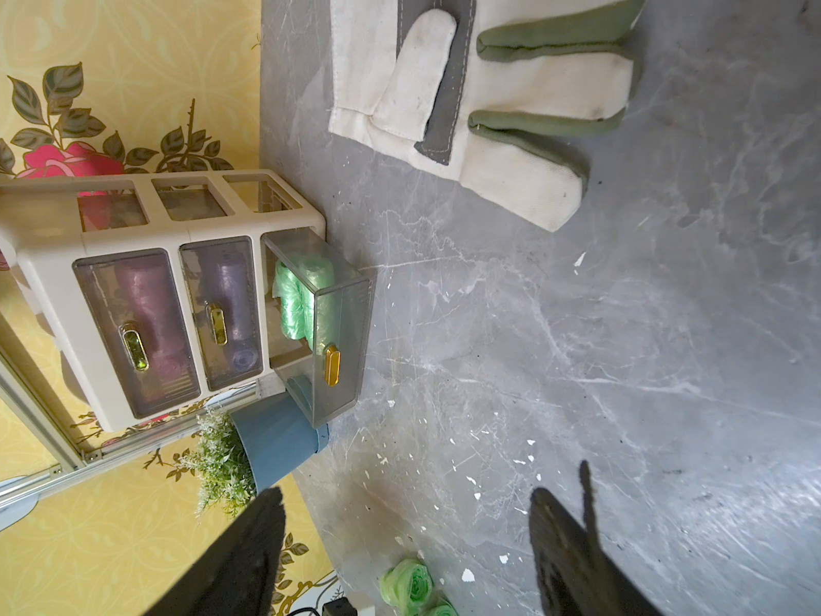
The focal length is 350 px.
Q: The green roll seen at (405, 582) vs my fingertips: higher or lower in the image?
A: The green roll seen at (405, 582) is lower in the image.
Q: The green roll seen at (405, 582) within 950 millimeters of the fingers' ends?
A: yes
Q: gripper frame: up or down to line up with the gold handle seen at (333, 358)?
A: Move the gripper down.
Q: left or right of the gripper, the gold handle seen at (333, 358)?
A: For the gold handle seen at (333, 358), it's left.
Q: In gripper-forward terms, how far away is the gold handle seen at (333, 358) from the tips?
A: 231 millimeters forward.
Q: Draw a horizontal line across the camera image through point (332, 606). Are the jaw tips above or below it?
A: The jaw tips appear above point (332, 606) in the camera image.
